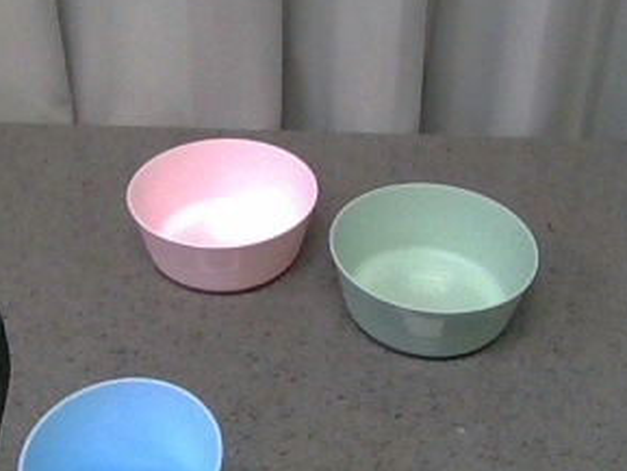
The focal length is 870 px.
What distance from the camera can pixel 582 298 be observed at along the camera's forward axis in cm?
53.9

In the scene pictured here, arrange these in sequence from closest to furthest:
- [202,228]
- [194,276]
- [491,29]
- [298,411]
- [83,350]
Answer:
[298,411], [83,350], [194,276], [202,228], [491,29]

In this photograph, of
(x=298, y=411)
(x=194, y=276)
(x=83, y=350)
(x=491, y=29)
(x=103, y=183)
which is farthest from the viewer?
(x=491, y=29)

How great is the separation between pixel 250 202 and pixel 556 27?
0.276 m

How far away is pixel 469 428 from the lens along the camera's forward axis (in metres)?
0.456

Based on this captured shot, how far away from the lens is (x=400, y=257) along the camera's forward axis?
554 millimetres

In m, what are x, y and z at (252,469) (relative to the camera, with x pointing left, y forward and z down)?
(0.030, 0.432, 0.113)

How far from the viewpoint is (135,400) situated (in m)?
0.369

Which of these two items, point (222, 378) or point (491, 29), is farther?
point (491, 29)

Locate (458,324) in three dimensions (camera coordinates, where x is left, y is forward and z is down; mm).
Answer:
(-77, 470, 46)

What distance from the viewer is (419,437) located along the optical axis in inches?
17.77

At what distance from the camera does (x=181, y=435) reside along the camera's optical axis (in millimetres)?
373

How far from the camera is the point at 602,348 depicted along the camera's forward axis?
50.5 centimetres

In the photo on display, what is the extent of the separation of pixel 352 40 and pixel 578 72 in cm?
19.4

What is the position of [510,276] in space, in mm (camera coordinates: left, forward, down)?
(-114, 512, 23)

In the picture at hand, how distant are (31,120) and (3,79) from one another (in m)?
0.043

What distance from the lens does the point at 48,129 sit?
688 mm

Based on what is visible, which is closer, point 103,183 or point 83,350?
point 83,350

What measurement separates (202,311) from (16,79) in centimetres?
28.5

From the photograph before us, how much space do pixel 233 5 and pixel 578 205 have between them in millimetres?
289

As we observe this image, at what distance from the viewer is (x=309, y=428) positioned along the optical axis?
45.3cm

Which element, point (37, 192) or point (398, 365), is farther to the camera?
point (37, 192)

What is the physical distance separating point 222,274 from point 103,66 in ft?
0.836
